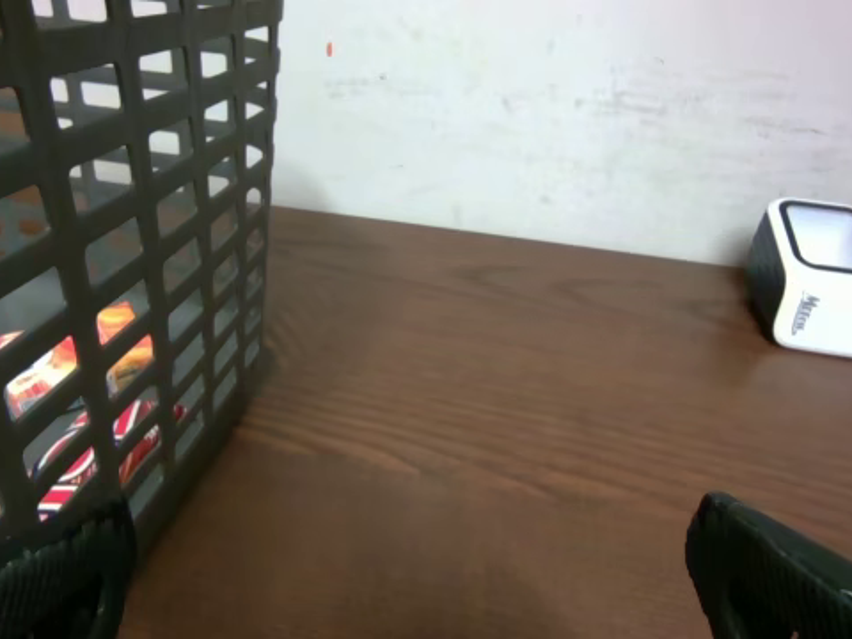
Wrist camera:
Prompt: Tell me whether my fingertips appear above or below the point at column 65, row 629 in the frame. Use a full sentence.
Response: In the frame, the fingertips are above the point at column 65, row 629.

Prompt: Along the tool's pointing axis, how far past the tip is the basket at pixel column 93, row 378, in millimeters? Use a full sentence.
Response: In the pointing direction, the distance still to close between the jaws and the basket at pixel column 93, row 378 is 83 mm.

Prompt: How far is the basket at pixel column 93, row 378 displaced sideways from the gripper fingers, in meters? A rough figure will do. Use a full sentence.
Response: The left-right offset of the basket at pixel column 93, row 378 with respect to the end effector is 0.10 m left.

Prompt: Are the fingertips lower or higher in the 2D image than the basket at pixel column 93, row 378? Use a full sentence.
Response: The fingertips are lower in the 2D image.

